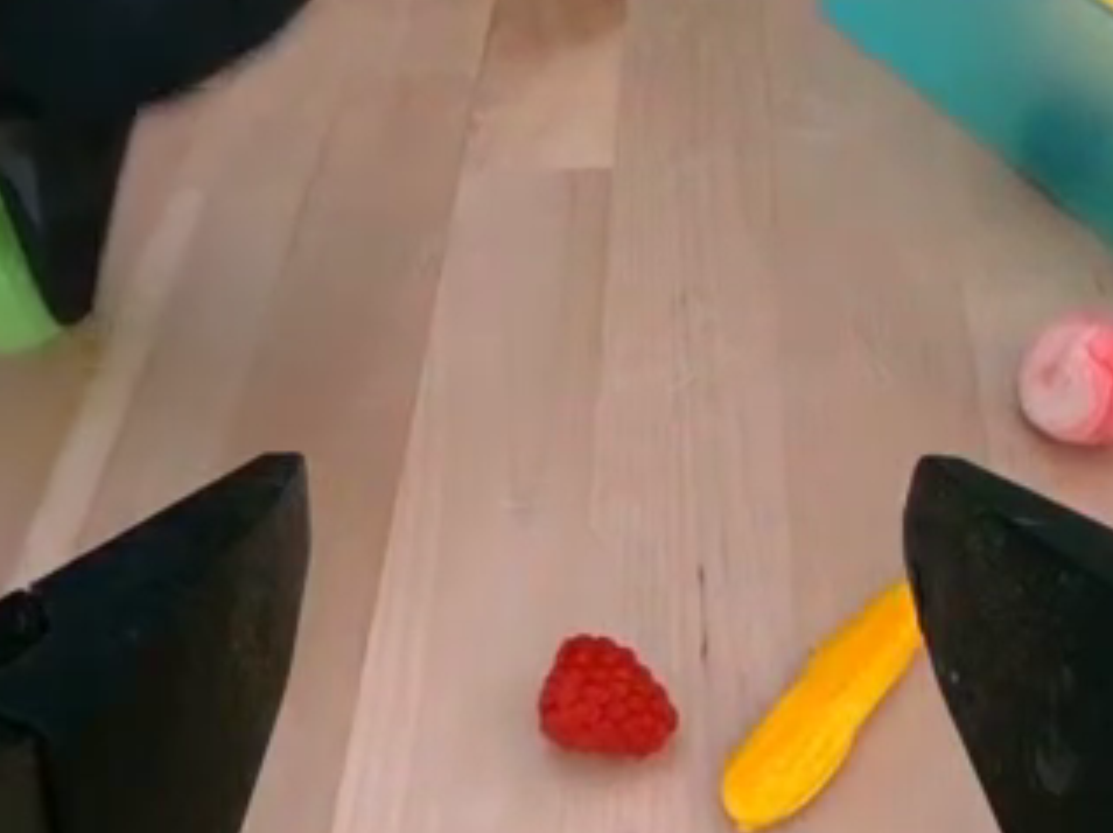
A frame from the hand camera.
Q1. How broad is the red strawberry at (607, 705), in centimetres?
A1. 2.5 cm.

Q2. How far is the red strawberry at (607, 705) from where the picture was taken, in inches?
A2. 8.7 in.

